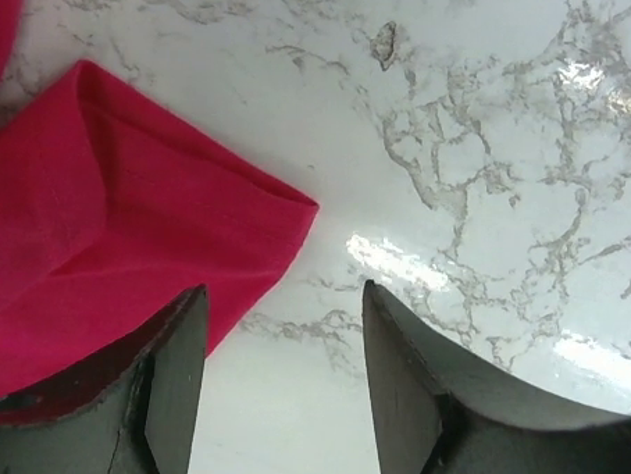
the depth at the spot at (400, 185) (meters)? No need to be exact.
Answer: 0.17 meters
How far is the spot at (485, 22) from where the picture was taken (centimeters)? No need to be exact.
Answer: 16 centimeters
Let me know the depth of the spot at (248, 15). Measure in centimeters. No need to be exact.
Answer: 15 centimeters
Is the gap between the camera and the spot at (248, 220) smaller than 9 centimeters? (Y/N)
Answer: N
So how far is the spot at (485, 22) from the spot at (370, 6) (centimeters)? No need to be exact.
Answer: 3 centimeters
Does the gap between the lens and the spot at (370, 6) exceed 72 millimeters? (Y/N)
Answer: Y
